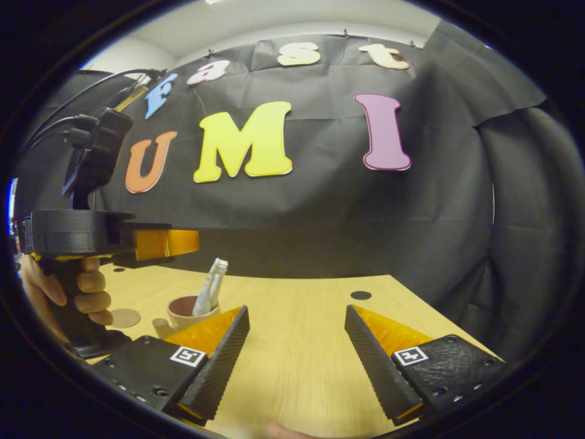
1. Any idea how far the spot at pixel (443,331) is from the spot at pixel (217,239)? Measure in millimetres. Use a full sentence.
The vector from the spot at pixel (443,331) to the spot at pixel (217,239) has a length of 660 mm.
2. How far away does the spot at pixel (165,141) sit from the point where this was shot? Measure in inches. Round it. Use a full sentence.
The camera is separated from the spot at pixel (165,141) by 25 in.
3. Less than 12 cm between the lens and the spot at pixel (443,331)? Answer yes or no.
no
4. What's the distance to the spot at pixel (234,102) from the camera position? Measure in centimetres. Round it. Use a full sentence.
Seen from the camera, the spot at pixel (234,102) lies at a depth of 60 cm.
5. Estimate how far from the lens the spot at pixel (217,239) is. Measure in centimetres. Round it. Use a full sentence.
The spot at pixel (217,239) sits 60 cm from the camera.
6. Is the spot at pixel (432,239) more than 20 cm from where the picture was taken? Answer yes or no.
yes
